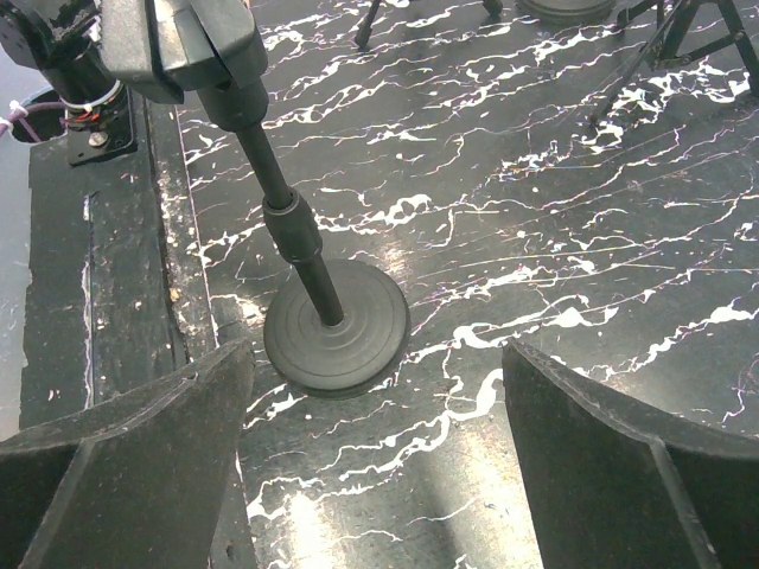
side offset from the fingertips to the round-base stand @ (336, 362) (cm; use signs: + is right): -3.0
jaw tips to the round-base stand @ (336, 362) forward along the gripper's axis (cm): 9.2
